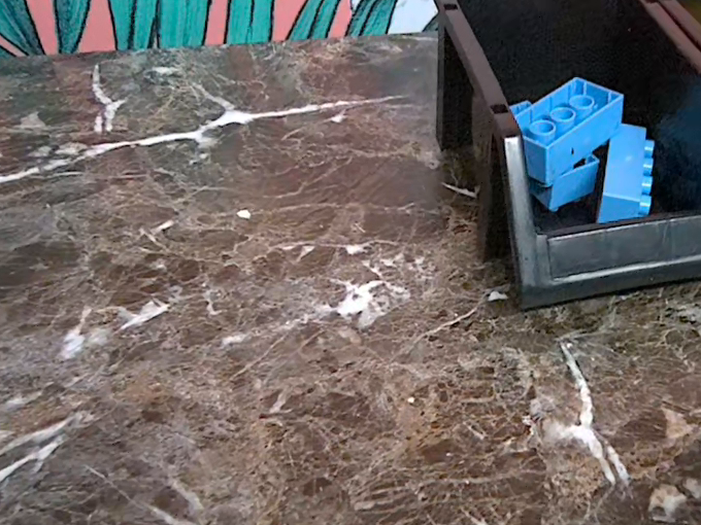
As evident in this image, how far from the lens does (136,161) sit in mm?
419

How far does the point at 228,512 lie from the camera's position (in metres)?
0.262

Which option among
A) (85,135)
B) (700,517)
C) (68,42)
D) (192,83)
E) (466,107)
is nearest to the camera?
(700,517)

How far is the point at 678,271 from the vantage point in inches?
11.50

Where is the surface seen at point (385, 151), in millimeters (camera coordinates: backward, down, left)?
(-415, -58, -23)

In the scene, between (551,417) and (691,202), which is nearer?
(551,417)

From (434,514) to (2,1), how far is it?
16.74 inches

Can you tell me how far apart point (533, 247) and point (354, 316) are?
0.089m

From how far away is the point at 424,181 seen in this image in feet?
1.297

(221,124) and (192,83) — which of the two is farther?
(192,83)

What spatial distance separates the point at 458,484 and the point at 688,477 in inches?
3.62

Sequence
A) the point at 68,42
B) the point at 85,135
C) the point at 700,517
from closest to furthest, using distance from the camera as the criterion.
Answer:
the point at 700,517 → the point at 85,135 → the point at 68,42

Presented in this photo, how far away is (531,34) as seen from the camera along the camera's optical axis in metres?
0.399

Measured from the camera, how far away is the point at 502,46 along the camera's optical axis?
40.2 cm

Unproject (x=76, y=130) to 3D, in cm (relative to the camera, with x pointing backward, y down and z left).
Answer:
(-44.3, -6.4, 14.1)

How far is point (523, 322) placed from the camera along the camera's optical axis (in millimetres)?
314

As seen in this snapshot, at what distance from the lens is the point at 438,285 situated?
1.102ft

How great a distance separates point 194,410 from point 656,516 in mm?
185

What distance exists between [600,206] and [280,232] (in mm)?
160

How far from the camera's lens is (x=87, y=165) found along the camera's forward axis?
419mm

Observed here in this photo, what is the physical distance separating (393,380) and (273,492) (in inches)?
2.55

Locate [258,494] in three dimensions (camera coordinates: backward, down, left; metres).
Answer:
(-0.266, 0.080, 0.032)

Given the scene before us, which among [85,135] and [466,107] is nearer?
[466,107]
